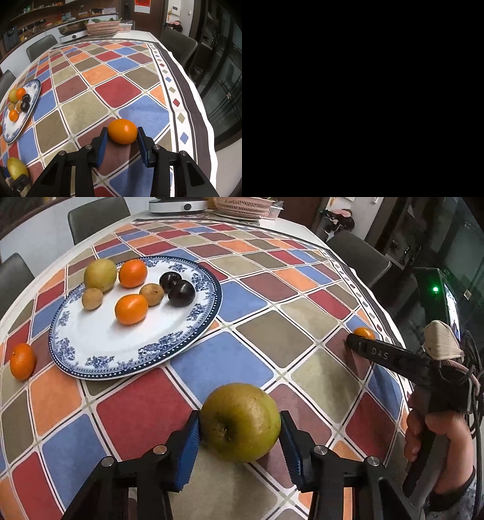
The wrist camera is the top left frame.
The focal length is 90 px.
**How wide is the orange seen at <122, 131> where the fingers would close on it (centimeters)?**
Somewhere near 3.6 centimeters.

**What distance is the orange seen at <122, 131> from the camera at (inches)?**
Approximately 4.0 inches.

